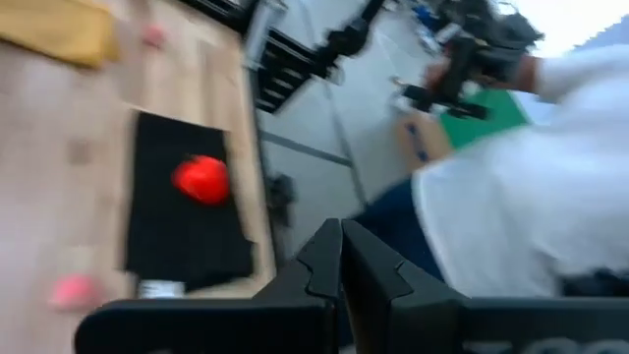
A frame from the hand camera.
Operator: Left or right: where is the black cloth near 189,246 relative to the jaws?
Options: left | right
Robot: left
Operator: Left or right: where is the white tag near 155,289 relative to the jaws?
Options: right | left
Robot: left
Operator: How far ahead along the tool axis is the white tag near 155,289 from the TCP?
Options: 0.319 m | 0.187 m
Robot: 0.187 m
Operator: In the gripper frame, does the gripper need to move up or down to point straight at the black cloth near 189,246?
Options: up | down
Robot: down
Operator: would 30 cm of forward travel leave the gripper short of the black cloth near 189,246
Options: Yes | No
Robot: No
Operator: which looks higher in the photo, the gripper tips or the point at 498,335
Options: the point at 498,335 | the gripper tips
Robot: the gripper tips
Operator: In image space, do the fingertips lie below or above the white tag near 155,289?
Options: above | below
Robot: above
